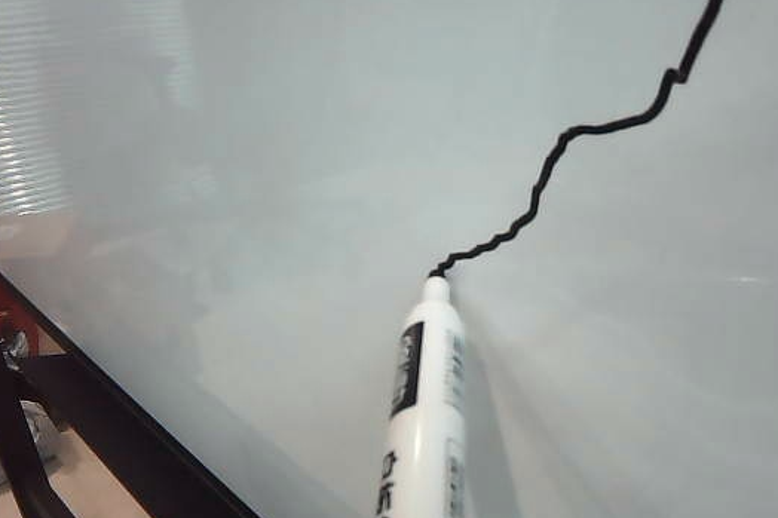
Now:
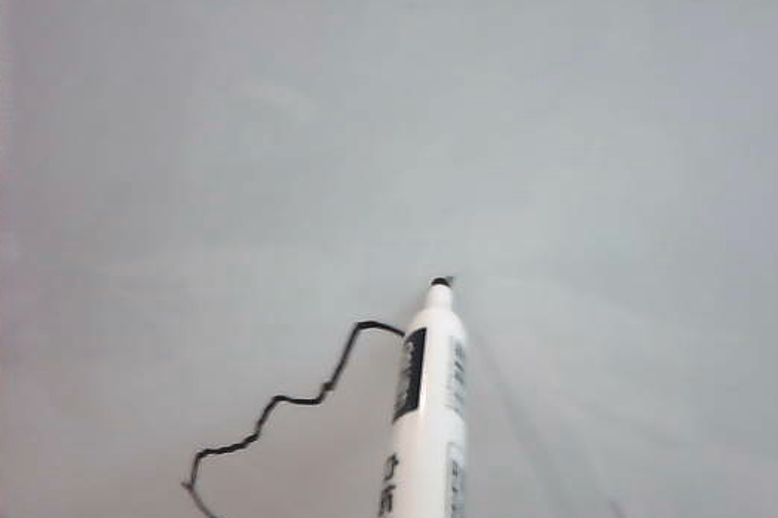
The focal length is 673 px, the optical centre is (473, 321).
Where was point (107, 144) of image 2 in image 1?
out of view
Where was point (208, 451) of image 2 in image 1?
[455, 257]
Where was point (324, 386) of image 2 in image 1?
[667, 81]
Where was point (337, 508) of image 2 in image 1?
[692, 305]
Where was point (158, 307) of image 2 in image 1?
[361, 46]
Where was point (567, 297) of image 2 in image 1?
out of view
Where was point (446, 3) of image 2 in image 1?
out of view
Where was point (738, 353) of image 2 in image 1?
out of view
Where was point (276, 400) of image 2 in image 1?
[568, 138]
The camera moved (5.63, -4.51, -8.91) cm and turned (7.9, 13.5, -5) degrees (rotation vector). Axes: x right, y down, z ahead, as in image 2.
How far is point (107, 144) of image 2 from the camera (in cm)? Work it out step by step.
Match in image 1: out of view, so can't triangulate
Depth ≈ 25.5 cm
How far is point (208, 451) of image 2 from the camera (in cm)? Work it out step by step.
Match in image 1: (455, 257)
Lens distortion: small
With the camera's turn undone = (455, 257) rotated by (-7.9, -13.5, 5) degrees = (294, 341)
Shift in y = 341 − 451 = -110 px
Pixels from centre = 341 − 321 = 20 px
Depth = (focal length × move down − pixels from centre × move ahead) ÷ shift = (673 × (-4.51) − 20 × (-8.91)) ÷ (-110) = (-3035.23 − (-178.2)) ÷ (-110) = -2857.03 ÷ (-110) = 26.0 cm
